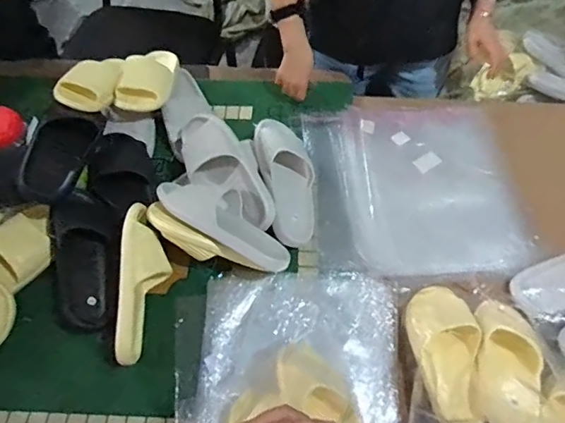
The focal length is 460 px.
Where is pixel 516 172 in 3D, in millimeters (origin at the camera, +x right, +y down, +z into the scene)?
(505, -85, 985)

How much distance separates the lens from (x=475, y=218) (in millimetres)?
856

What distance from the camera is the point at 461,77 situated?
1093 millimetres

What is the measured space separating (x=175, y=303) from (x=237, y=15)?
1563mm

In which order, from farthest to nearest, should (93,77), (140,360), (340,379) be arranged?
(93,77) → (140,360) → (340,379)

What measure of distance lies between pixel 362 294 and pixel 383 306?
0.131ft

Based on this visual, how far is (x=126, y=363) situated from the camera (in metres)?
0.70

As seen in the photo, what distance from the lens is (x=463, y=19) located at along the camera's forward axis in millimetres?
1010

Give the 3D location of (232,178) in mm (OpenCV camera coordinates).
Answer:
(-91, -60, 833)

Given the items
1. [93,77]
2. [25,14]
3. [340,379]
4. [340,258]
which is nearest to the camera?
[340,379]

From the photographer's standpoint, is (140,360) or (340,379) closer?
(340,379)

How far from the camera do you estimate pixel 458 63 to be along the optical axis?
3.546 ft

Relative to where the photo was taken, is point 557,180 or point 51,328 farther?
point 557,180

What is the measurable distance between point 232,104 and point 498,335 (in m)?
0.69

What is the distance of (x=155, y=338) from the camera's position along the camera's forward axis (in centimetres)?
75.5

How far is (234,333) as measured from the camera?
0.74 meters

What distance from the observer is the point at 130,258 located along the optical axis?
0.73 m

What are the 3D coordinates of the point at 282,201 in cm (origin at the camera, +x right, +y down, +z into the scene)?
(-0.1, -1.9, 83.0)

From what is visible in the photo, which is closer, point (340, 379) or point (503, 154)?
point (340, 379)

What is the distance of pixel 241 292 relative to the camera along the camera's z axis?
30.71 inches

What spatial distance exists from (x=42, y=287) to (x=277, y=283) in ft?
1.31

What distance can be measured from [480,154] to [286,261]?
488mm

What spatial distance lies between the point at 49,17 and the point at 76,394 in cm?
183.8
